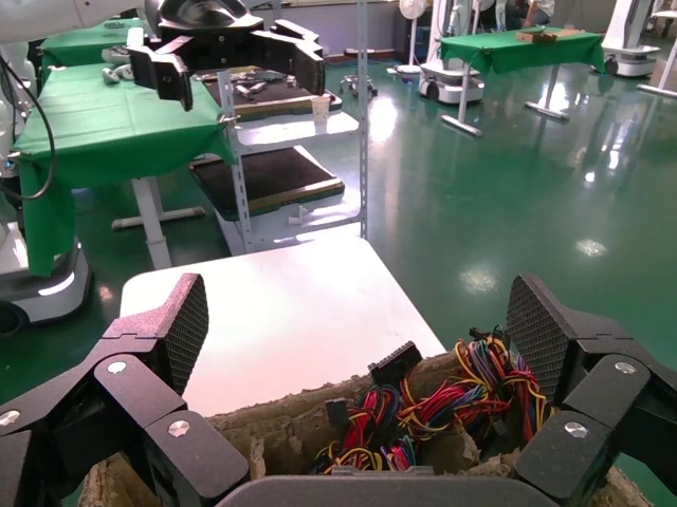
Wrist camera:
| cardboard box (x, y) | column 298, row 433 |
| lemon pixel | can't see any lemon |
